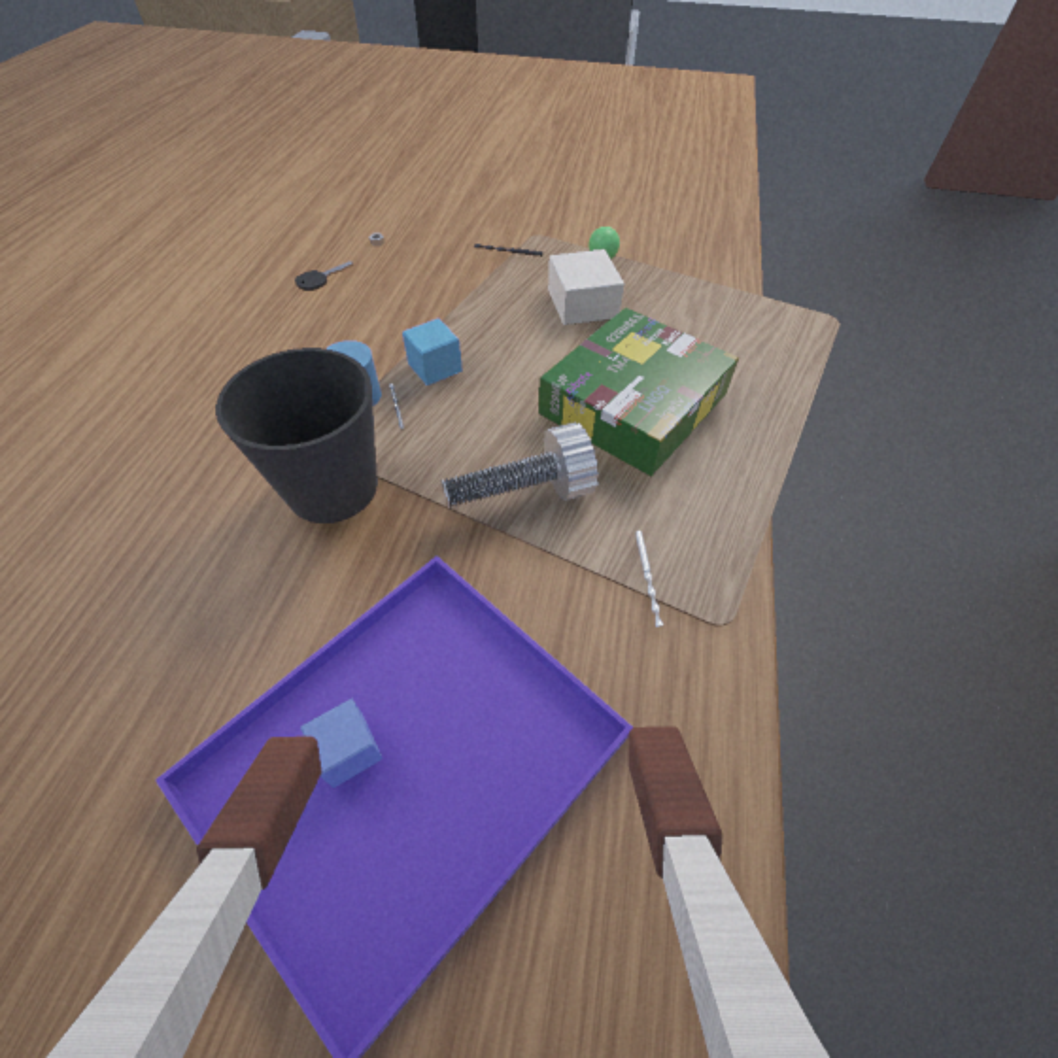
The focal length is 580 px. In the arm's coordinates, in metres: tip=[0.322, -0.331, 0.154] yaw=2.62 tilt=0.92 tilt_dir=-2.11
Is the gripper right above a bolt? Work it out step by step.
Bolt: pixel (558, 465)
Where the gripper would land, going straight down: (503, 873)
Gap right in the picture ≈ 0.036 m
Gap up in the picture ≈ 0.224 m
Picture right, in the arm's axes = (cos(yaw), sin(yaw)) = (cos(2.62), sin(2.62)) = (-0.867, 0.498)
Picture up, in the arm's axes = (-sin(yaw), cos(yaw)) = (-0.498, -0.867)
Move = gap right × picture right + gap up × picture up = 0.036 × (-0.867, 0.498) + 0.224 × (-0.498, -0.867) = (-0.143, -0.176) m
New position = tip + move = (0.322, -0.331) + (-0.143, -0.176) = (0.179, -0.507) m
Distance to move = √((-0.143)² + (-0.176)²) = 0.227 m
Lined up (within 0.02 m)? 0.227 ≥ 0.02, so no
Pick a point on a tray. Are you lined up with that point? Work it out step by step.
Tray: pixel (414, 811)
Where the gripper would land, going straight down: (503, 873)
Gap right in the picture ≈ -0.043 m
Gap up in the picture ≈ 0.028 m
Picture right, in the arm's axes = (cos(yaw), sin(yaw)) = (cos(2.62), sin(2.62)) = (-0.867, 0.498)
Picture up, in the arm's axes = (-sin(yaw), cos(yaw)) = (-0.498, -0.867)
Move = gap right × picture right + gap up × picture up = -0.043 × (-0.867, 0.498) + 0.028 × (-0.498, -0.867) = (0.023, -0.046) m
New position = tip + move = (0.322, -0.331) + (0.023, -0.046) = (0.345, -0.377) m
Distance to move = √(0.023² + (-0.046)²) = 0.051 m
Lined up (within 0.02 m)? 0.051 ≥ 0.02, so no
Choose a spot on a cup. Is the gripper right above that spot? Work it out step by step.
Cup: pixel (305, 412)
Where the gripper would land, going straight down: (503, 873)
Gap right in the picture ≈ -0.130 m
Gap up in the picture ≈ 0.266 m
Picture right, in the arm's axes = (cos(yaw), sin(yaw)) = (cos(2.62), sin(2.62)) = (-0.867, 0.498)
Picture up, in the arm's axes = (-sin(yaw), cos(yaw)) = (-0.498, -0.867)
Move = gap right × picture right + gap up × picture up = -0.130 × (-0.867, 0.498) + 0.266 × (-0.498, -0.867) = (-0.020, -0.295) m
New position = tip + move = (0.322, -0.331) + (-0.020, -0.295) = (0.302, -0.626) m
Distance to move = √((-0.020)² + (-0.295)²) = 0.296 m
Lined up (within 0.02 m)? 0.296 ≥ 0.02, so no
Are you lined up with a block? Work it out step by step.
Block: pixel (342, 743)
Where the gripper would land, going straight down: (503, 873)
Gap right in the picture ≈ -0.075 m
Gap up in the picture ≈ 0.054 m
Picture right, in the arm's axes = (cos(yaw), sin(yaw)) = (cos(2.62), sin(2.62)) = (-0.867, 0.498)
Picture up, in the arm's axes = (-sin(yaw), cos(yaw)) = (-0.498, -0.867)
Move = gap right × picture right + gap up × picture up = -0.075 × (-0.867, 0.498) + 0.054 × (-0.498, -0.867) = (0.038, -0.084) m
New position = tip + move = (0.322, -0.331) + (0.038, -0.084) = (0.360, -0.415) m
Distance to move = √(0.038² + (-0.084)²) = 0.092 m
Lined up (within 0.02 m)? 0.092 ≥ 0.02, so no
